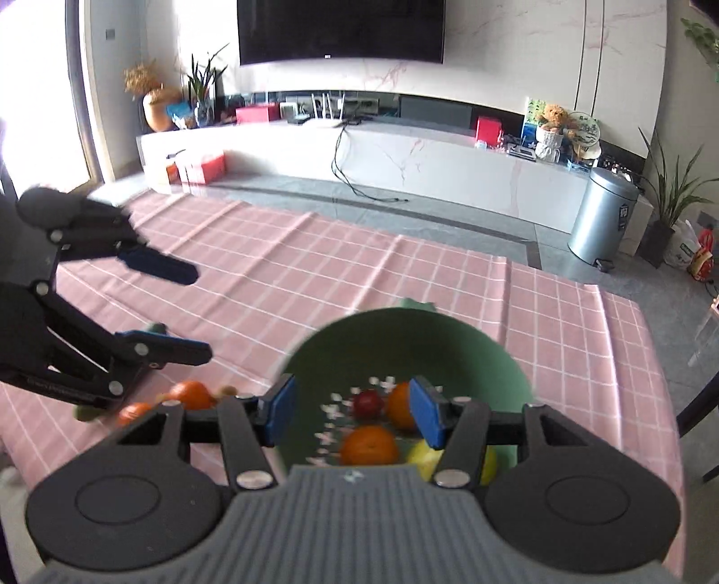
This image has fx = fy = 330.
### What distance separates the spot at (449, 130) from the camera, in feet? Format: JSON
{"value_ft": 5.3}

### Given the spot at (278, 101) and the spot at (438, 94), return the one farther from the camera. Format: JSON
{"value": "spot at (278, 101)"}

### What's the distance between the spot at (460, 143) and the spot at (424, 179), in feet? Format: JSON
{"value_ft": 0.9}

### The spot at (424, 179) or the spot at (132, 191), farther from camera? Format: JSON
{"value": "spot at (132, 191)"}

